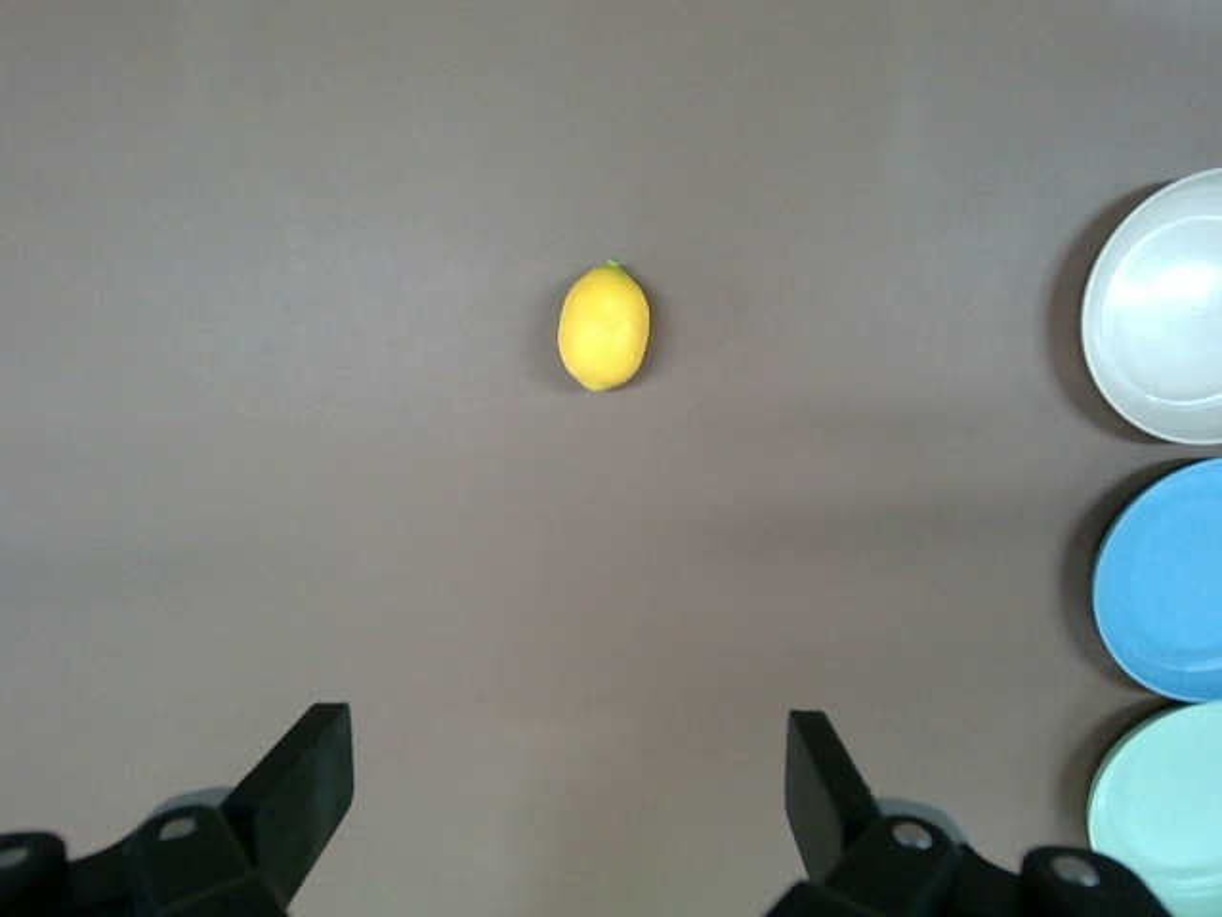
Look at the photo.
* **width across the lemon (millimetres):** 64
